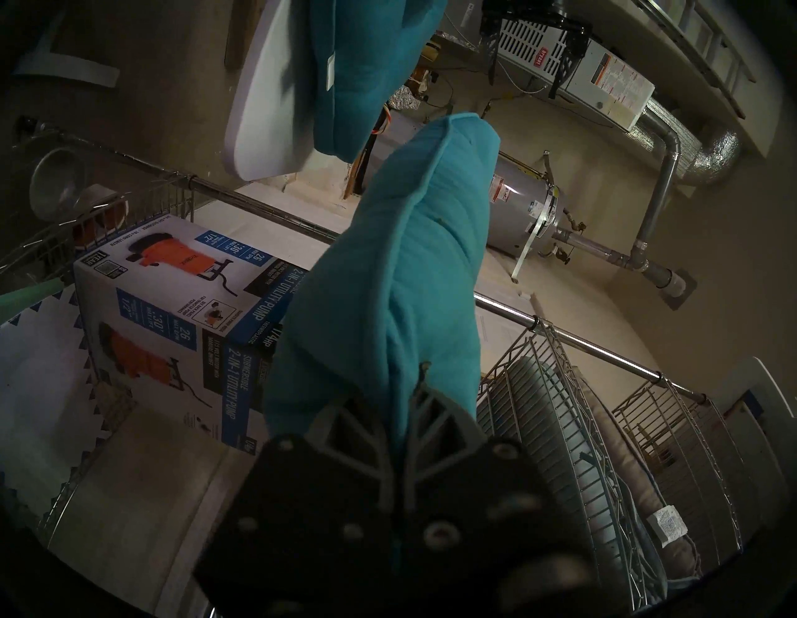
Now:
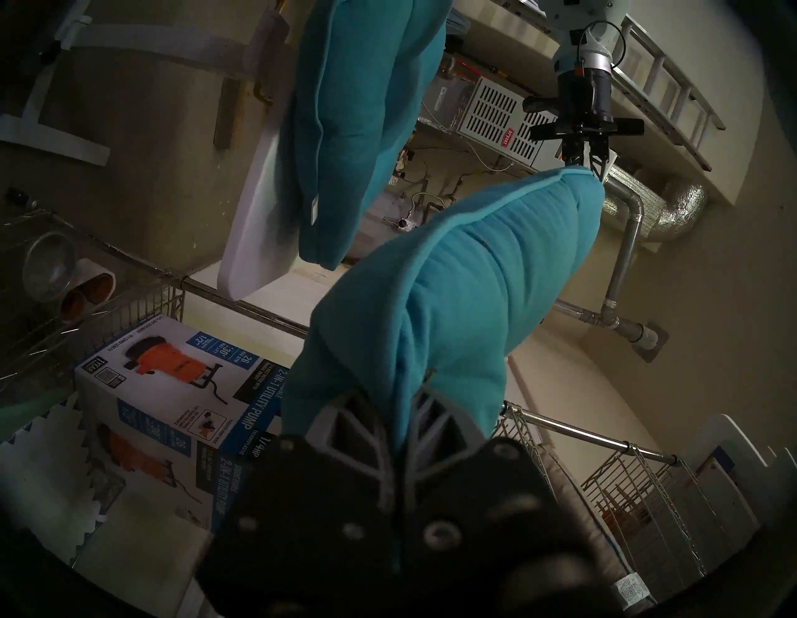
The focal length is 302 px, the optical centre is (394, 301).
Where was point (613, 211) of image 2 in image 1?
[650, 147]
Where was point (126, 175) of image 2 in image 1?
[136, 96]
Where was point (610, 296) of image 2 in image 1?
[641, 237]
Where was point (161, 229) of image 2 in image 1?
[173, 154]
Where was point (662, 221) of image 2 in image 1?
[697, 163]
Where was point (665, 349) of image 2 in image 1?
[692, 298]
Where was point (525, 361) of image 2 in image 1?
[548, 299]
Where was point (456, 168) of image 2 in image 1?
[484, 91]
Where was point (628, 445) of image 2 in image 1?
[660, 376]
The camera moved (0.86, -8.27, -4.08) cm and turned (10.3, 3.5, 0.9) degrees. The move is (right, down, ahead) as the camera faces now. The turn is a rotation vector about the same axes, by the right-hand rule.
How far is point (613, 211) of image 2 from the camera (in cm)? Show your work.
In image 1: (650, 147)
Lens distortion: too large to triangulate
Estimated depth: about 200.8 cm
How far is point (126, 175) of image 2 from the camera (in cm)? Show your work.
In image 1: (136, 96)
Lens distortion: too large to triangulate
Estimated depth: about 85.9 cm
